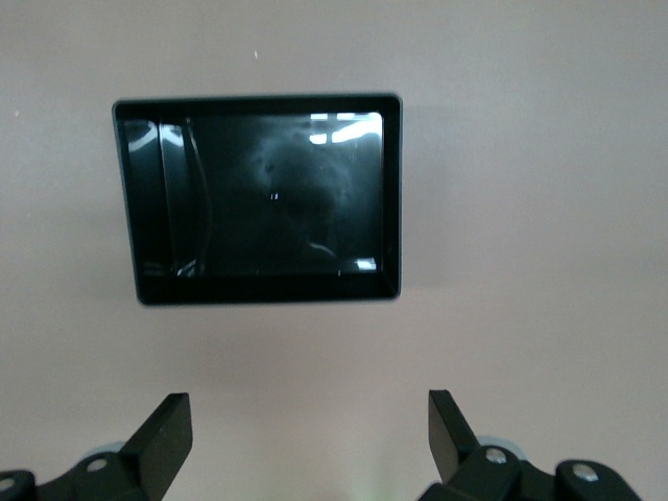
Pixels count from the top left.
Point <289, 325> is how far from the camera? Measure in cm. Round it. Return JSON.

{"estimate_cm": 61}

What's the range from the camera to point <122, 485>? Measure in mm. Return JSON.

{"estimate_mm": 94}

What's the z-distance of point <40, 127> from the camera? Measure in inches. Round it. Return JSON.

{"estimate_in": 21}

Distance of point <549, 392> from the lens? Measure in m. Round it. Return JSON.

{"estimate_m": 0.63}

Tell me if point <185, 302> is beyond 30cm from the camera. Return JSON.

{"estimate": true}

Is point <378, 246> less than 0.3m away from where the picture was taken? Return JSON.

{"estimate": false}

